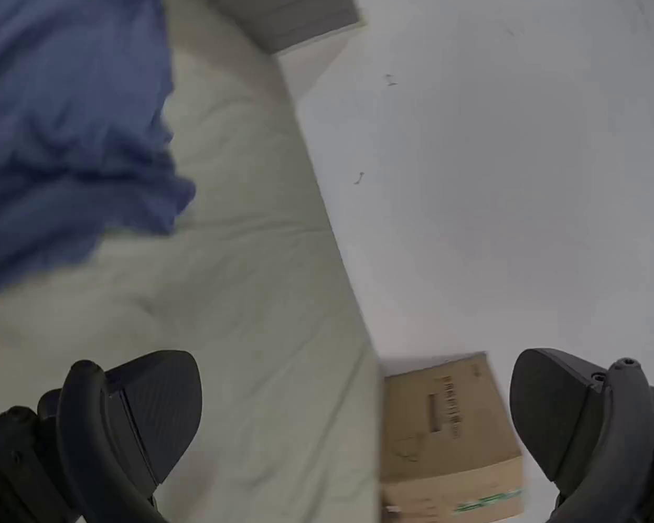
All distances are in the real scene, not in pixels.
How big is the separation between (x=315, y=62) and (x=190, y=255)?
37.84 inches

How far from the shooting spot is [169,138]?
37.3cm

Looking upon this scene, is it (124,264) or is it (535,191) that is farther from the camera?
(535,191)

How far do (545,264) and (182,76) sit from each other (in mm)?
1392

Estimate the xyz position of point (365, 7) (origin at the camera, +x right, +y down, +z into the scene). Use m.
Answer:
(0.127, -0.975, 0.861)

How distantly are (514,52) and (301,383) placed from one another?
1320mm

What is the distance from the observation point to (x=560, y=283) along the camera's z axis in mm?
1058

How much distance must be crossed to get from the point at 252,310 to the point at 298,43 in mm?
973

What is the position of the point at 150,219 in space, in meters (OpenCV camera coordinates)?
(-0.220, -0.045, 0.330)

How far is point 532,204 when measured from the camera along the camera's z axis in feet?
3.229

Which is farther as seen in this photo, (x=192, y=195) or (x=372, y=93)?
(x=372, y=93)

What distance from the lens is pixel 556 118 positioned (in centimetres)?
84.4

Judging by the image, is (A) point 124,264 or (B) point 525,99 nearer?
(A) point 124,264

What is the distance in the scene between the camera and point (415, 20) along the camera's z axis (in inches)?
33.17

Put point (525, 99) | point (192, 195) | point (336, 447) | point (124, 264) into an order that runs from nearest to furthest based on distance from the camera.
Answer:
point (124, 264) → point (192, 195) → point (336, 447) → point (525, 99)

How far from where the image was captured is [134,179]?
30.7 cm

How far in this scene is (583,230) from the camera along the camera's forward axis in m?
0.960

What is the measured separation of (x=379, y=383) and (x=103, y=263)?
1.222m

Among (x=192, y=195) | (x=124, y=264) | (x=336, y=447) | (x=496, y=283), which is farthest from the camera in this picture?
(x=496, y=283)

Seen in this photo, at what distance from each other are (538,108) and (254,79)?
1048 millimetres

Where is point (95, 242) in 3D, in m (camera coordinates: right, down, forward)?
(-0.243, -0.010, 0.255)

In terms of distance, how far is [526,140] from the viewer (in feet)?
2.981

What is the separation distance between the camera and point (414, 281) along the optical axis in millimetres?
1194
